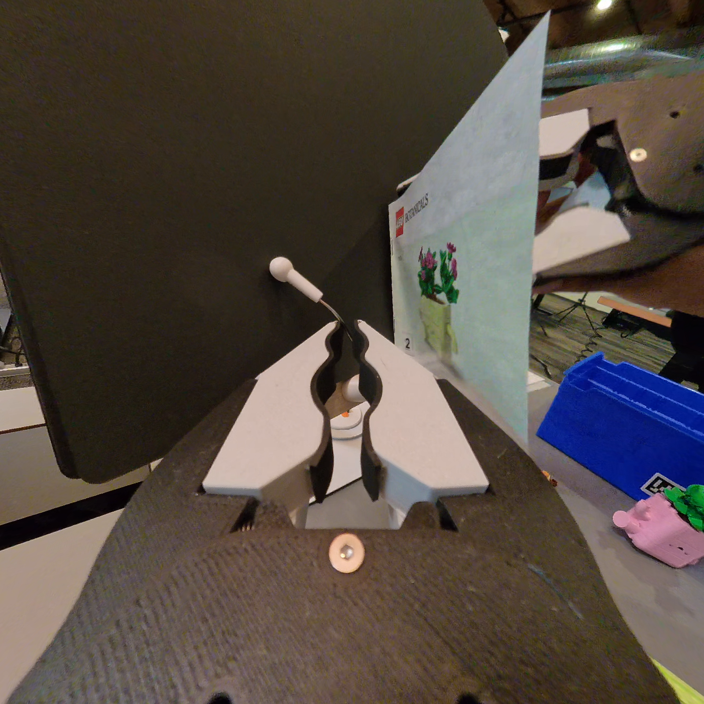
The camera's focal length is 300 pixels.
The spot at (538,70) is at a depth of 8.2 centimeters.
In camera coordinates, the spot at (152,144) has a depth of 10.2 centimeters.
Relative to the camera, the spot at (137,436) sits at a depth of 10.1 centimeters.
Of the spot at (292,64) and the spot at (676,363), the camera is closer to the spot at (292,64).
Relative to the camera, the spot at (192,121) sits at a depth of 11.0 centimeters.
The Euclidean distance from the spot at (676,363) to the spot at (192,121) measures 188.3 centimeters.
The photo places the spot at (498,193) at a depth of 10.0 centimeters.
